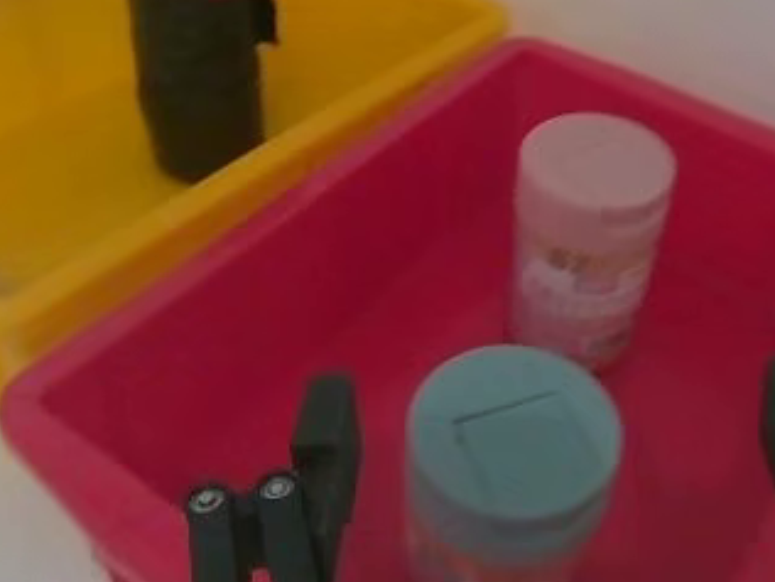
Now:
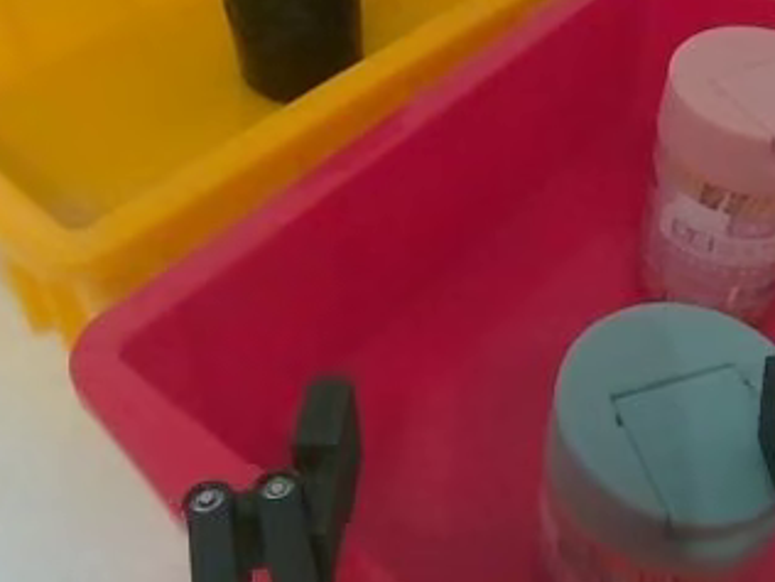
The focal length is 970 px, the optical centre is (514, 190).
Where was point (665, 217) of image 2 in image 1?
[525, 278]
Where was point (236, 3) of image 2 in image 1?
[148, 97]
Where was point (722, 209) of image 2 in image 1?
[568, 270]
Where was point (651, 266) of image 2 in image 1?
[516, 321]
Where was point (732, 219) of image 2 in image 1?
[577, 278]
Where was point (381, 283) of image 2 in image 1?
[276, 341]
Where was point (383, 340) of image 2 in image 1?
[280, 392]
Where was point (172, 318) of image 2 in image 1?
[89, 369]
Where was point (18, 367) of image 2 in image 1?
out of view
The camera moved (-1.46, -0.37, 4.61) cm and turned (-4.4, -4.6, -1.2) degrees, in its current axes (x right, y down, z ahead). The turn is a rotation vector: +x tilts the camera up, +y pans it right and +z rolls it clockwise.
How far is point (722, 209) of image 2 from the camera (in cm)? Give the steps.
In image 1: (568, 270)
Lens distortion: small
Without the rotation = (568, 270) rotated by (4.4, 4.6, 1.2) degrees = (645, 198)
Shift in x = 645 - 722 = -77 px
Pixels from centre = 645 - 514 = 131 px
Depth = (focal length · move right - pixels from centre · move ahead) / shift = (970 · (-1.46) - 131 · 4.61) / (-77) = (-1416.2 - 603.91) / (-77) = -2020.11 / (-77) = 26.2 cm
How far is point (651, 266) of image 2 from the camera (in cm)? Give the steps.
In image 1: (516, 321)
Lens distortion: small
Without the rotation = (516, 321) rotated by (4.4, 4.6, 1.2) degrees = (592, 247)
Shift in x = 592 - 651 = -59 px
Pixels from centre = 592 - 514 = 78 px
Depth = (focal length · move right - pixels from centre · move ahead) / shift = (970 · (-1.46) - 78 · 4.61) / (-59) = (-1416.2 - 359.58) / (-59) = -1775.78 / (-59) = 30.1 cm
